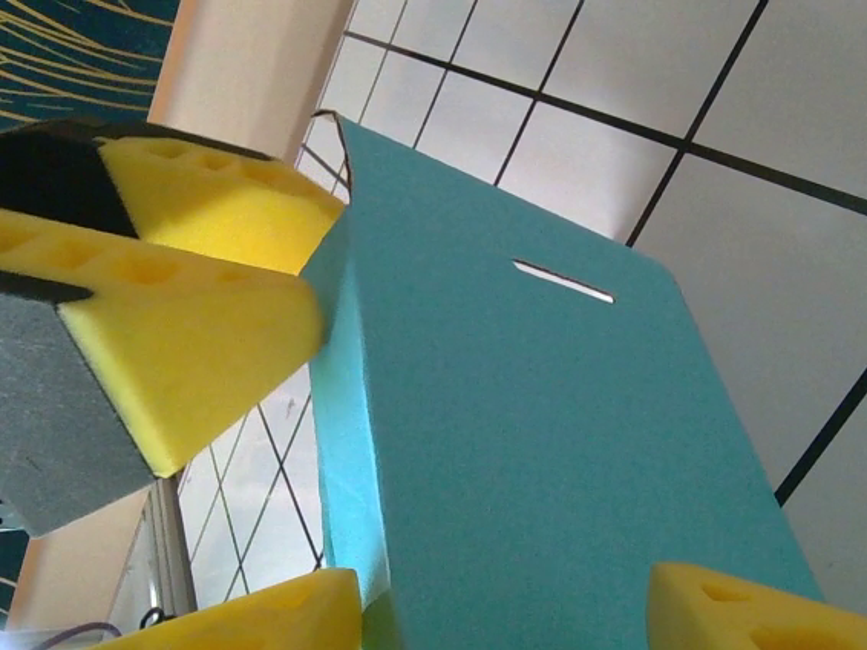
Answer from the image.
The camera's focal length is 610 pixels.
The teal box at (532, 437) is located 3.6 centimeters from the end effector's fingertips.
